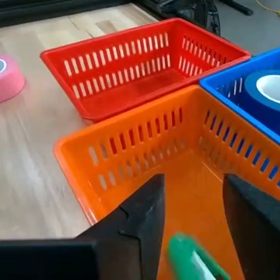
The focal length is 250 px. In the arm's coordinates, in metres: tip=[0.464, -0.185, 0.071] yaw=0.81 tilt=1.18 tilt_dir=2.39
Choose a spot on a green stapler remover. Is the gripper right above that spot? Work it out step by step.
Green stapler remover: at (191, 260)
Spot straight below the gripper: (191, 243)
Error right in the image: about -0.001 m
Error up in the image: about -0.011 m
Image right, in the arm's axes = (cos(yaw), sin(yaw)) = (cos(0.81), sin(0.81)) = (0.689, 0.724)
Image up, in the arm's axes = (-sin(yaw), cos(yaw)) = (-0.724, 0.689)
Move = error right * image right + error up * image up = -0.001 * (0.689, 0.724) + (-0.011) * (-0.724, 0.689) = (0.007, -0.008) m
Goal = tip + move = (0.464, -0.185) + (0.007, -0.008) = (0.471, -0.193) m
Distance to move = sqrt(0.007^2 + (-0.008)^2) = 0.011 m
Lined up (within 0.02 m)? 0.011 < 0.02, so yes
